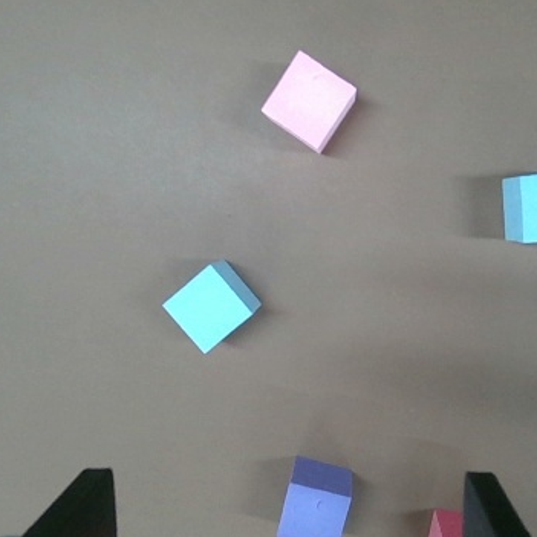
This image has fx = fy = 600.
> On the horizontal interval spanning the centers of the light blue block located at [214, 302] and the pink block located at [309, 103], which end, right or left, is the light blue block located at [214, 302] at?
left
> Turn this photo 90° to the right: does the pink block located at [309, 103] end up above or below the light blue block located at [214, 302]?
below
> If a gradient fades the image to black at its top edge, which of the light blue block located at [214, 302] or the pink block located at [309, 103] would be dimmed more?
the pink block
